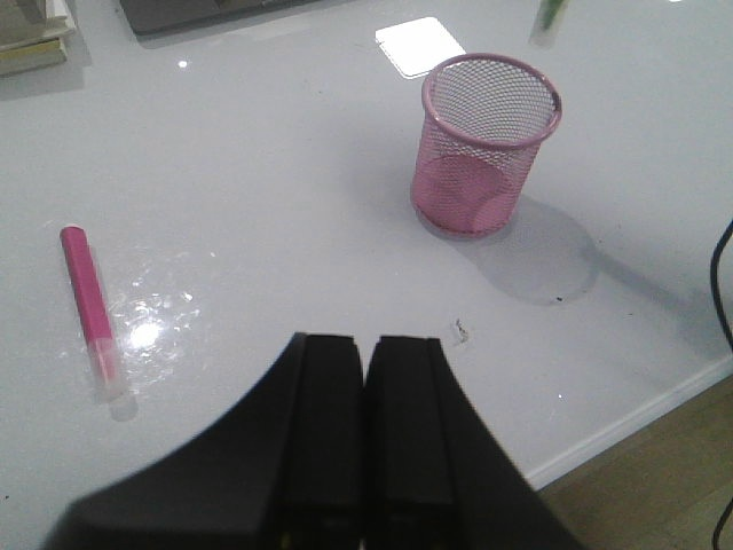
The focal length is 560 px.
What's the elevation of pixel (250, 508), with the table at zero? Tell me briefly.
Its height is 26.6 cm.
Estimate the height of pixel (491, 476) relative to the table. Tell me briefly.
It's 25.7 cm up.
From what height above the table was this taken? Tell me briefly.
It's 33.5 cm up.
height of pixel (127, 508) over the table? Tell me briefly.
It's 26.8 cm up.
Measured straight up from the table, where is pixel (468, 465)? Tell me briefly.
Its height is 25.6 cm.
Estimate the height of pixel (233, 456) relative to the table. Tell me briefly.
It's 26.0 cm up.
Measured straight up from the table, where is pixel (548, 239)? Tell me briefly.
Its height is 0.0 cm.
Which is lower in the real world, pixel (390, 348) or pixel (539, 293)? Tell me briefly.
It's pixel (539, 293).
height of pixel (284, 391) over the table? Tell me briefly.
Its height is 24.8 cm.
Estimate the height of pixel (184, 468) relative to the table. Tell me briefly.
Its height is 26.2 cm.
